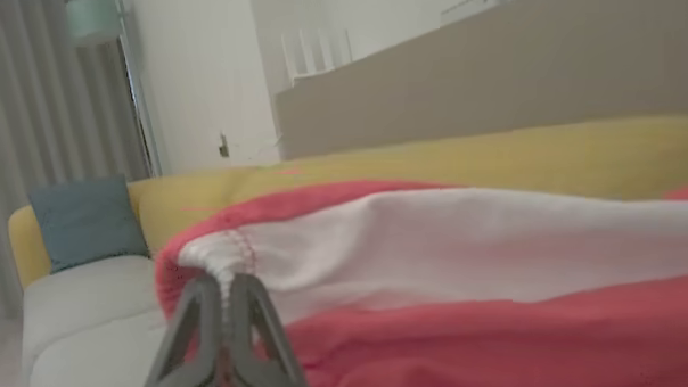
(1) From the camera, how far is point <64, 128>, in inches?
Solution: Looks like 127.9 in.
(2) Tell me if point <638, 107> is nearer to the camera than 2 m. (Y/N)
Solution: Y.
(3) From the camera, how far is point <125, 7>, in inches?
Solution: Close to 127.7 in.
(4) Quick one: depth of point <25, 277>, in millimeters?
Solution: Depth: 2348 mm.
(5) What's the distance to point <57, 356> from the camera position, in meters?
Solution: 1.148 m, roughly.
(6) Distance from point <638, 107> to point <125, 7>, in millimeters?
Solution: roughly 3079 mm
